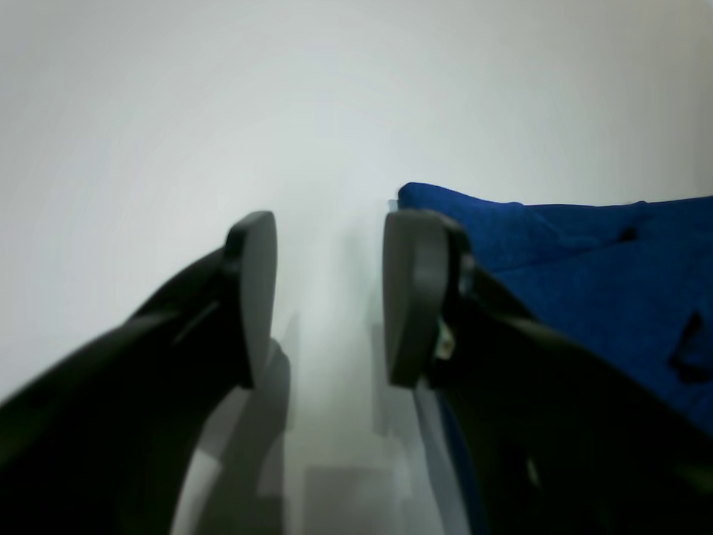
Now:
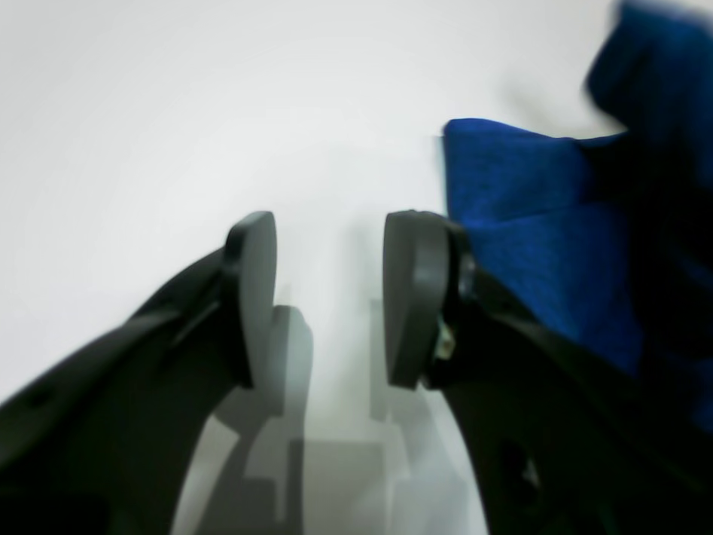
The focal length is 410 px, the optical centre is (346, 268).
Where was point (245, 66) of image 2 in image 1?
[230, 153]
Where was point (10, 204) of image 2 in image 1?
[7, 310]
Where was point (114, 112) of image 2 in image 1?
[106, 210]
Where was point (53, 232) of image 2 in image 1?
[48, 334]
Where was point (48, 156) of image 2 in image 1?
[43, 259]
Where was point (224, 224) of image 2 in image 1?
hidden
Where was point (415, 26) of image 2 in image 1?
[394, 97]
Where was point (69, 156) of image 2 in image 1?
[63, 257]
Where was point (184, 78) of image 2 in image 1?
[172, 171]
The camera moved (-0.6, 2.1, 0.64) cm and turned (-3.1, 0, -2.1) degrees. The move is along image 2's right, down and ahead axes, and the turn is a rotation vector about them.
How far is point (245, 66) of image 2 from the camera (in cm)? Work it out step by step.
In image 1: (230, 153)
Lens distortion: small
Corrected for the turn = (230, 153) rotated by (3.1, 0, 2.1) degrees = (233, 124)
Disparity in y = 124 - 66 = 58 px
Pixels from centre = 124 - 268 = -144 px
Depth = (focal length × move down - pixels from centre × move ahead) / disparity = (410 × 2.1 - (-144) × 0.64) / 58 = (861 - (-92.16)) / 58 = 953.16 / 58 = 16.4 cm
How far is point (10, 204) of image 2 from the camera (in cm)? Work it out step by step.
In image 1: (7, 310)
Lens distortion: small
Corrected for the turn = (7, 310) rotated by (3.1, 0, 2.1) degrees = (7, 275)
Disparity in y = 275 - 204 = 71 px
Pixels from centre = 275 - 268 = 7 px
Depth = (focal length × move down - pixels from centre × move ahead) / disparity = (410 × 2.1 - 7 × 0.64) / 71 = (861 - 4.48) / 71 = 856.52 / 71 = 12.1 cm
